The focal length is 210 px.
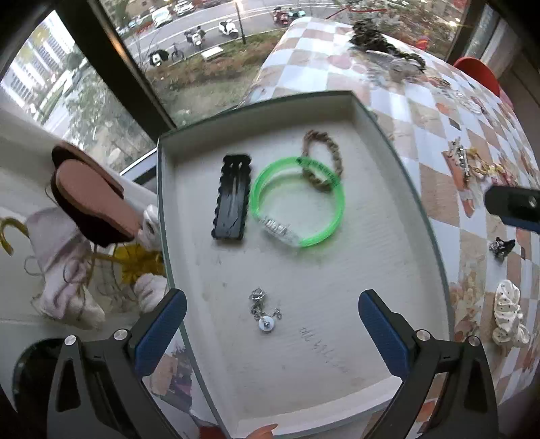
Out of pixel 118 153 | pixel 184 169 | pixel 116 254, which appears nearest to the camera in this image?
pixel 184 169

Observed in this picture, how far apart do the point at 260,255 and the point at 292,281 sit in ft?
0.110

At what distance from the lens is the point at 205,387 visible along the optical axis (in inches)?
4.78

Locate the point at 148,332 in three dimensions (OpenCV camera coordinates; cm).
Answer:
(-4.9, 4.0, 6.5)

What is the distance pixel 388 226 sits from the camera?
0.560ft

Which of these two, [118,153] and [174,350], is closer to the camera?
[174,350]

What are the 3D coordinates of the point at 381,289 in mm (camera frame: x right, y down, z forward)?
(94, 51, 157)

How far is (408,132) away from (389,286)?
0.633 ft

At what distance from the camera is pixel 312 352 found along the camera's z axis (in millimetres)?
149

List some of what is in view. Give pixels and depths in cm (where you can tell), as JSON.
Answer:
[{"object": "white scrunchie", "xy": [508, 314]}, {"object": "grey tray", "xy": [422, 216], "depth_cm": 14.3}, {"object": "black hair clip", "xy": [233, 198], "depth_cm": 18.0}, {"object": "slipper", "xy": [91, 199]}, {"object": "green bangle", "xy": [299, 203]}, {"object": "brown braided bracelet", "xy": [324, 160]}]

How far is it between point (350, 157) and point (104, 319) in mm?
503

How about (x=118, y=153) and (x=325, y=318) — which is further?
(x=118, y=153)

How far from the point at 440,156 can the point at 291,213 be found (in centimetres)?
21.8

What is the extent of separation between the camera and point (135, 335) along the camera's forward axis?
61 millimetres

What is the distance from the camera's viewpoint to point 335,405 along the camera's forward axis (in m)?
0.131

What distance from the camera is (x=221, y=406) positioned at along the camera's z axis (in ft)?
0.413

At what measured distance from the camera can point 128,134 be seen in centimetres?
132.8

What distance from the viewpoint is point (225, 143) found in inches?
7.93
